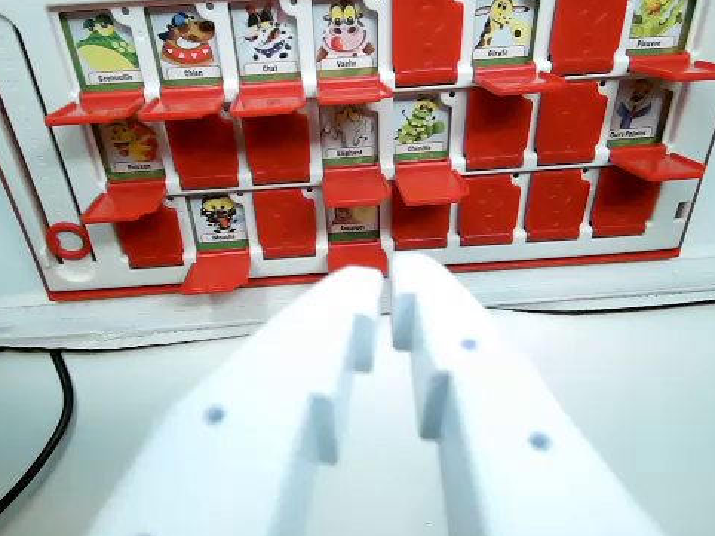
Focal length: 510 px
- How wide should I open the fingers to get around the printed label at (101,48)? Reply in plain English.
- The width across the printed label at (101,48) works out to 2.5 centimetres.
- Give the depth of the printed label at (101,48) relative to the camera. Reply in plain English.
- The printed label at (101,48) has a depth from the camera of 20.5 centimetres.
